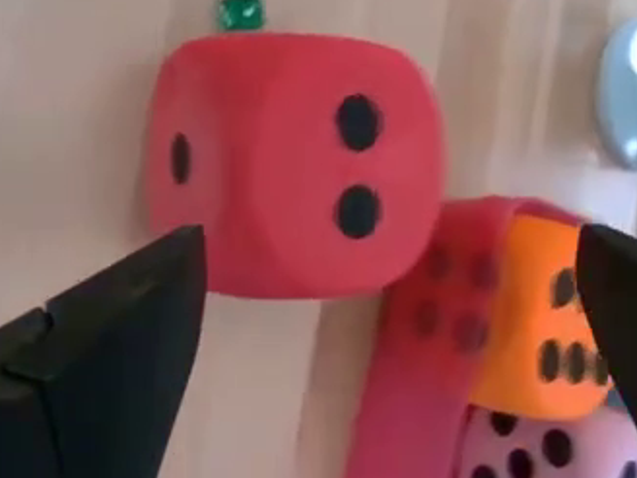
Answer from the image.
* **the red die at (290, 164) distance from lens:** 18 centimeters.
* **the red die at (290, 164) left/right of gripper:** Left.
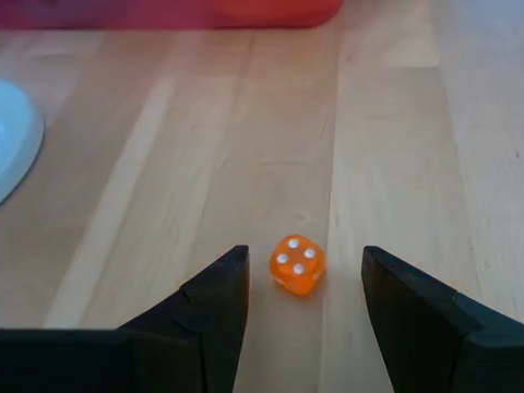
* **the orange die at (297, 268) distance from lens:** 12 centimeters.
